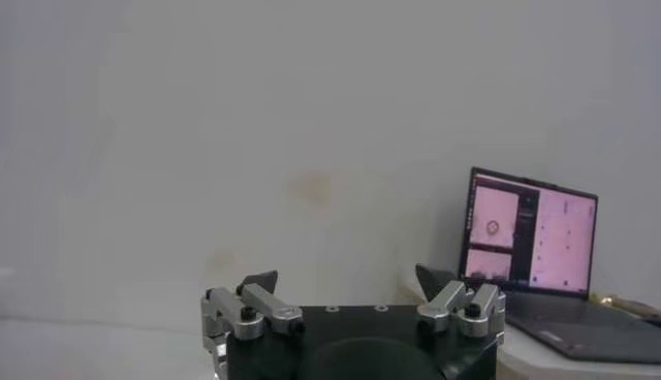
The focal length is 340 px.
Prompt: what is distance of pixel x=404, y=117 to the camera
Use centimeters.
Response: Approx. 74 centimeters

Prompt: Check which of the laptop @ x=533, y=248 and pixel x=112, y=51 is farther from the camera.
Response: The laptop @ x=533, y=248

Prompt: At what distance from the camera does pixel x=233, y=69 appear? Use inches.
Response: Approx. 26 inches

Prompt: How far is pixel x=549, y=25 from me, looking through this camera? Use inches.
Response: Approx. 32 inches

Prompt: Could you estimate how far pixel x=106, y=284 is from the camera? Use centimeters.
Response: Approx. 63 centimeters

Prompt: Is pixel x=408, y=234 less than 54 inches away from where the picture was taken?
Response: Yes

